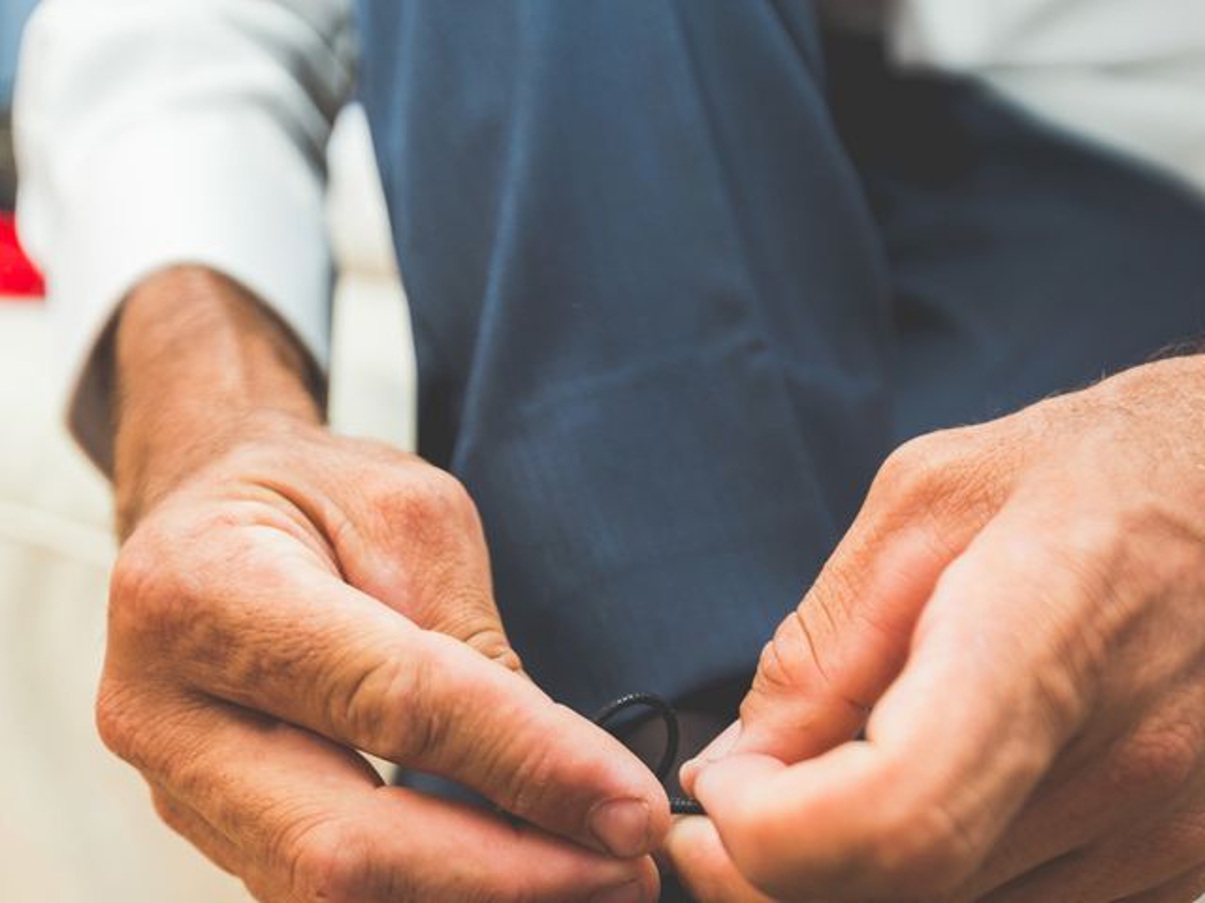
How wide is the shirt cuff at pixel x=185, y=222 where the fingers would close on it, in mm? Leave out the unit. 88
